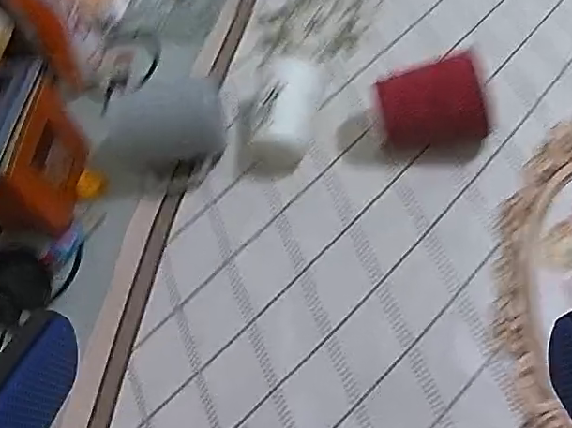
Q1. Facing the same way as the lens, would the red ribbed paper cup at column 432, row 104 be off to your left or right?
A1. right

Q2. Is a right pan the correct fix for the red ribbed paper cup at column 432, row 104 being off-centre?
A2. yes

